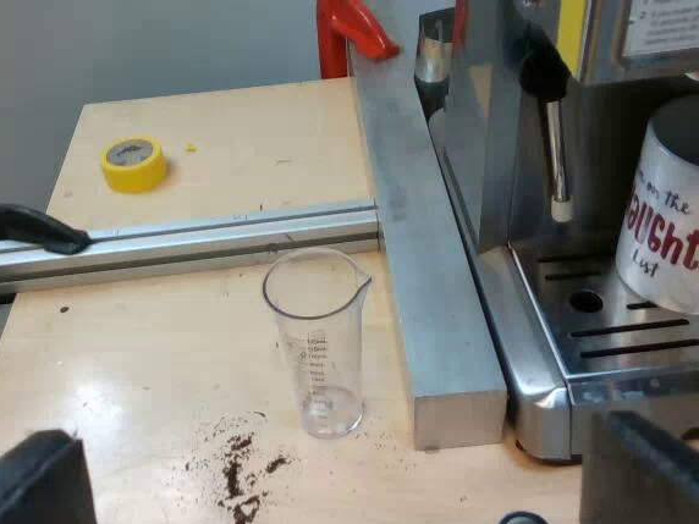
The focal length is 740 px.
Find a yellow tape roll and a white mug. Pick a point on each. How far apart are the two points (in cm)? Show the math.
Yellow tape roll: at (132, 163), depth ≈ 66.1 cm
White mug: at (665, 207), depth ≈ 38.5 cm
Gap across the image ≈ 35.2 cm
Depth gap = 66.1 − 38.5 = 27.6 cm
Distance = √(gap across the image² + depth gap²) = √(35.2² + 27.6²) = 44.7 cm
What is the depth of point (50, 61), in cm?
94.5
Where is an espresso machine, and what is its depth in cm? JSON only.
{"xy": [552, 75], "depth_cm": 38.5}
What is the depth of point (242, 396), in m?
0.48
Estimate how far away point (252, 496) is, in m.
0.43
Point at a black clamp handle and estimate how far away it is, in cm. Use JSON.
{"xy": [29, 226], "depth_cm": 57.6}
